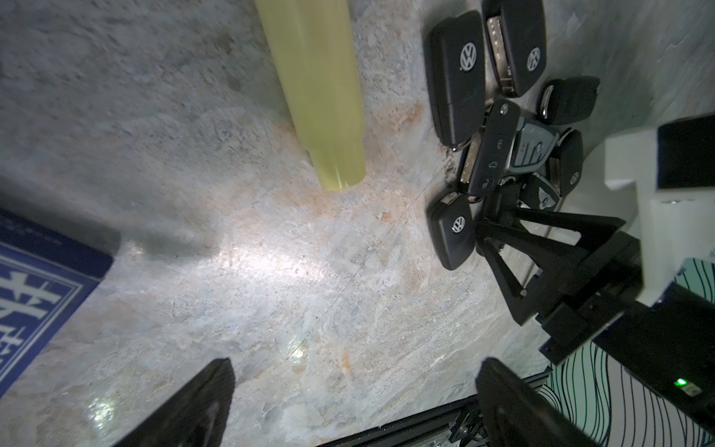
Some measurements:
Query: I'm trying to aim at the car key at (569, 95) — tell me the sideways and up/down shift. Answer in cm. A rough figure will do. Number only. Positive means right and up.
Result: [+17, +9]
Query: How much higher or lower than the tool line is the yellow tube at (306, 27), as seen by the wrist camera, in cm? A rough figure will do. Number only. Use signs: + is up.
Result: +11
Query: The gripper must shift which way to line up with the yellow tube, left or right?
Result: left
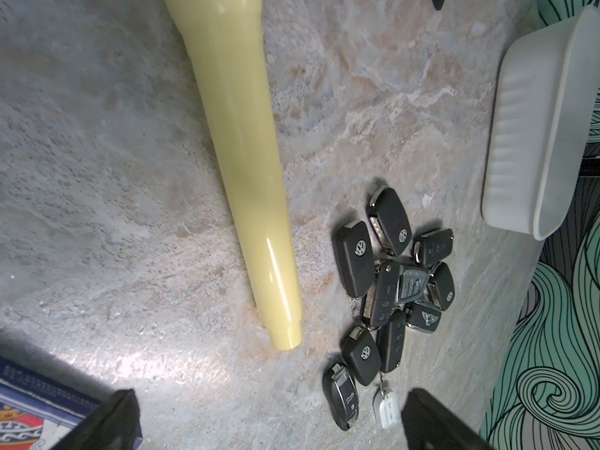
Query: I'm trying to aim at the yellow tube — tell me the sideways and up/down shift. Answer in cm. A rough figure will do. Number only. Use signs: + is right and up.
Result: [-2, +11]
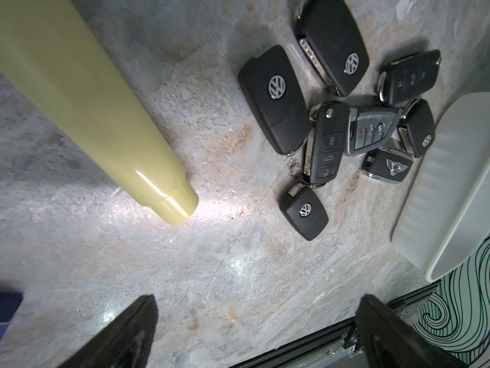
Query: I'm trying to aim at the car key at (268, 79) — tell me the sideways and up/down shift. Answer in cm. A rough figure will do. Number only. Use signs: + is right and up.
Result: [+1, +9]
